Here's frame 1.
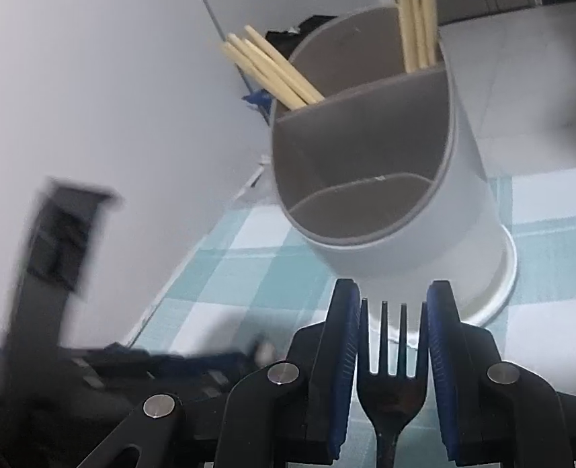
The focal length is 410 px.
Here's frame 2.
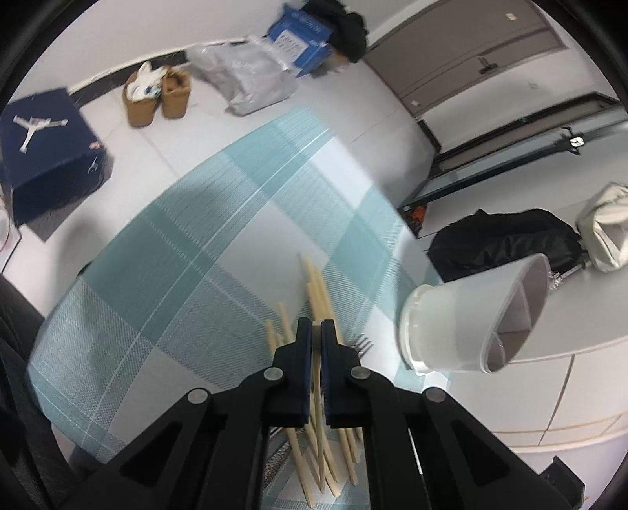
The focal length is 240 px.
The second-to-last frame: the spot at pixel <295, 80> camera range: 21.8 centimeters.
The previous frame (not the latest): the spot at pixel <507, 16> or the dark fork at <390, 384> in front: The dark fork at <390, 384>.
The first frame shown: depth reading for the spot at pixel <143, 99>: 93.1 centimeters.
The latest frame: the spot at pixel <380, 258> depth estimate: 21.6 centimeters.
